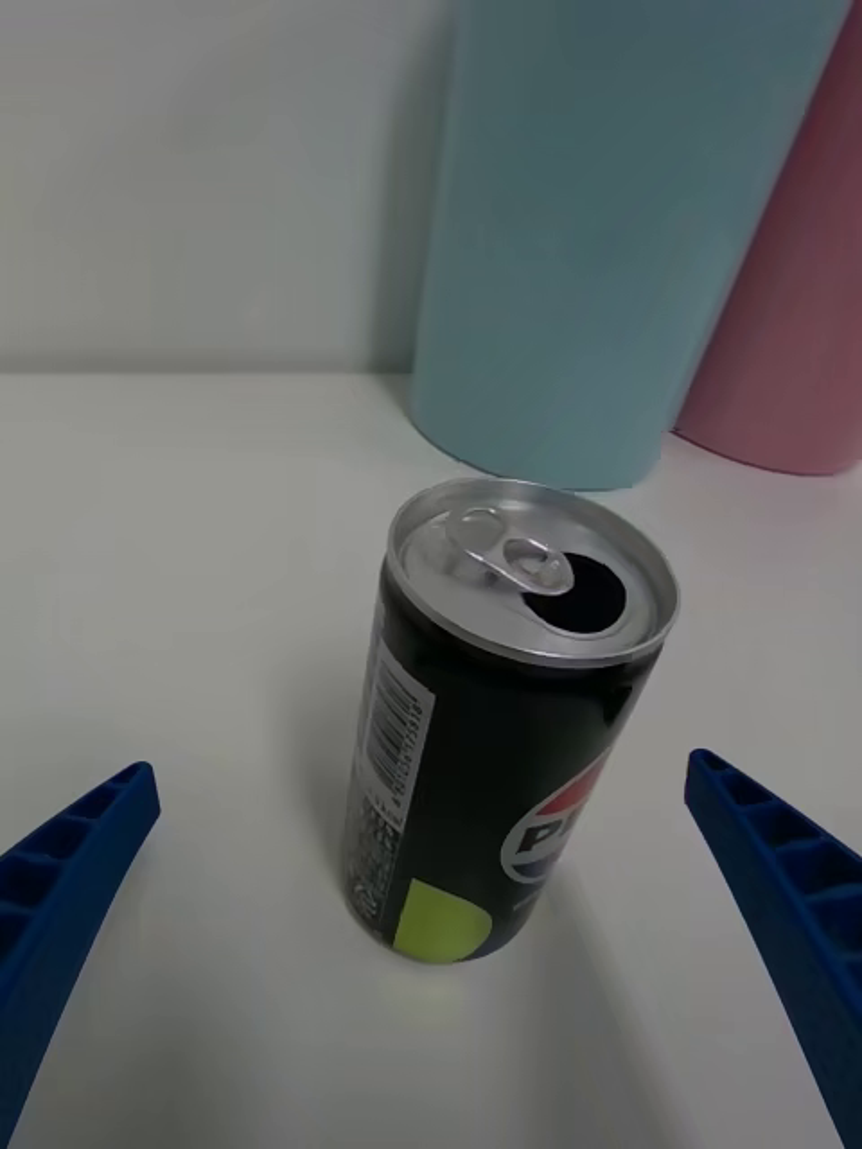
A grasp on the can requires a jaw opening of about 4.7 centimetres.
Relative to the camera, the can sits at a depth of 11.5 centimetres.
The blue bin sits 28.7 centimetres from the camera.
